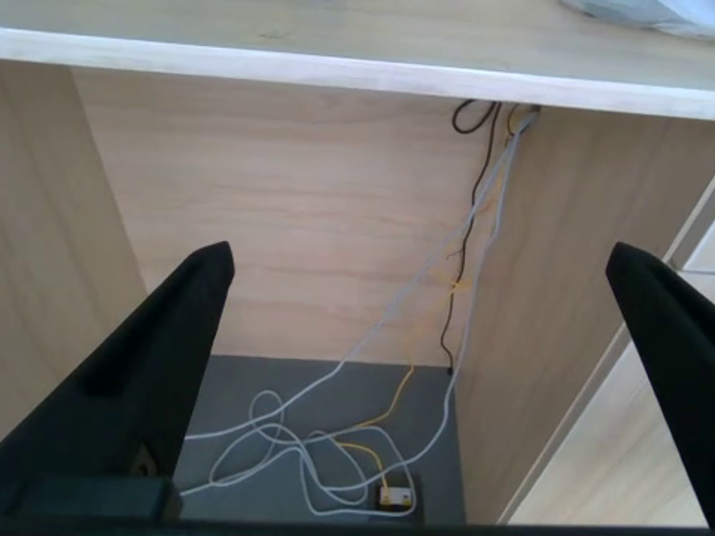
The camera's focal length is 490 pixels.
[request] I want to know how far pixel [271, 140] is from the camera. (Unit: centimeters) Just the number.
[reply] 87.1
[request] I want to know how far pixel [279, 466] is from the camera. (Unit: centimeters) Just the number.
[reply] 109.2
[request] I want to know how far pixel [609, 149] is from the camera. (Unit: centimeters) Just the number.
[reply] 52.2
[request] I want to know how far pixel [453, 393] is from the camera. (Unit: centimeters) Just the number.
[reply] 119.8
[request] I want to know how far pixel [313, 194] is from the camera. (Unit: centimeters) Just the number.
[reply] 94.1
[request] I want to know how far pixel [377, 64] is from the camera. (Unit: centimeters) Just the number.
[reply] 28.9
